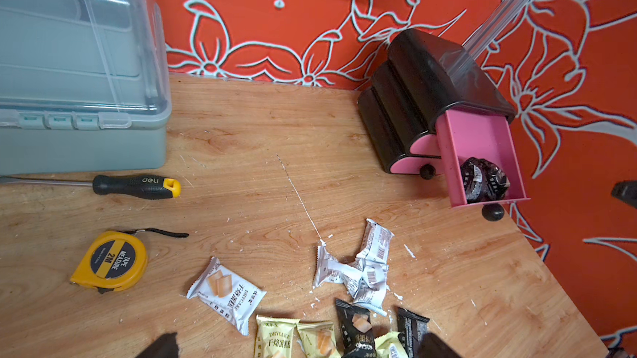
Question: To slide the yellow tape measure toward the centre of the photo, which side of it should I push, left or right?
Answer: Left.

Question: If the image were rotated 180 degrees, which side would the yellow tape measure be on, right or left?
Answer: Right.

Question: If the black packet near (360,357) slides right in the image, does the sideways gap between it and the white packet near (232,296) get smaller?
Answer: No.

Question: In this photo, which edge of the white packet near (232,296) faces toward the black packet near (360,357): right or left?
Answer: Right.

